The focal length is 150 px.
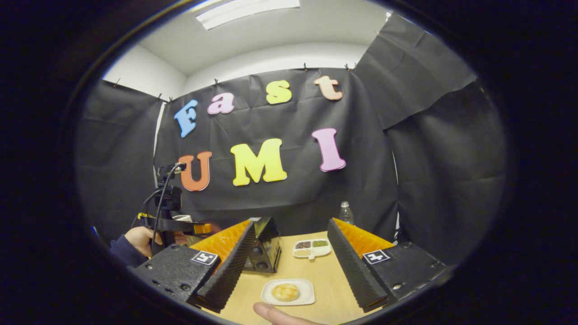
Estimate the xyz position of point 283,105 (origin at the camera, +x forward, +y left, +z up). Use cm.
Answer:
(98.5, 5.0, 50.7)

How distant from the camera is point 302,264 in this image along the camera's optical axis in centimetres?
41.6

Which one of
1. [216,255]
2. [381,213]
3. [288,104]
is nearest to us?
[216,255]

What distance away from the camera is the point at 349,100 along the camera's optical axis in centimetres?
93.9

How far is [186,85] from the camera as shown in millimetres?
1509

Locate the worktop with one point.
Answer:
(315, 276)

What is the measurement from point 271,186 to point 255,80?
40.53 inches

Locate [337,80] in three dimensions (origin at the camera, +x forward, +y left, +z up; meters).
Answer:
(1.015, -0.419, 0.853)

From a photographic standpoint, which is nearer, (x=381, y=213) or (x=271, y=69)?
(x=381, y=213)

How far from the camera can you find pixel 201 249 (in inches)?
2.94

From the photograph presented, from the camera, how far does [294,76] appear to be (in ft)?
3.40

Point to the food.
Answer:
(286,292)

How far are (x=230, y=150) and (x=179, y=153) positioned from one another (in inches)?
18.27

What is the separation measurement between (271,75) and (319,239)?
1417mm

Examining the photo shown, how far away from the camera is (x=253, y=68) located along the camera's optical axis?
133.4 centimetres

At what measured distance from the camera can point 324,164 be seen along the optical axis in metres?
0.86

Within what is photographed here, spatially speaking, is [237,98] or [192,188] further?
[237,98]

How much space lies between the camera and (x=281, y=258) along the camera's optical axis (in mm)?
476

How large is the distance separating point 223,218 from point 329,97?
4.078 ft
